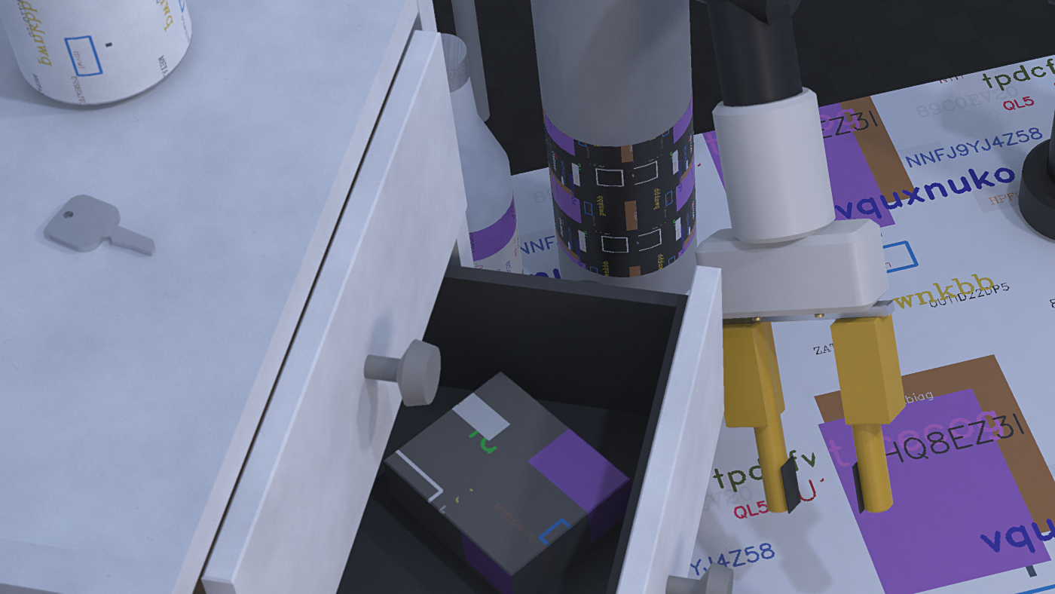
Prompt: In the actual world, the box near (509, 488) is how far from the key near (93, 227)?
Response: 27.9 cm

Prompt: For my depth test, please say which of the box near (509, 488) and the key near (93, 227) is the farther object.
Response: the box

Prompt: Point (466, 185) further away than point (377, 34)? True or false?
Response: true

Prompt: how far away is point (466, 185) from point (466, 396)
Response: 15.5 cm

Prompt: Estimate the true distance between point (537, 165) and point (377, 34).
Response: 182.7 cm

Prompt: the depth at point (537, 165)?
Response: 271.5 cm

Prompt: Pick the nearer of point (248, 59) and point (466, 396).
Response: point (248, 59)

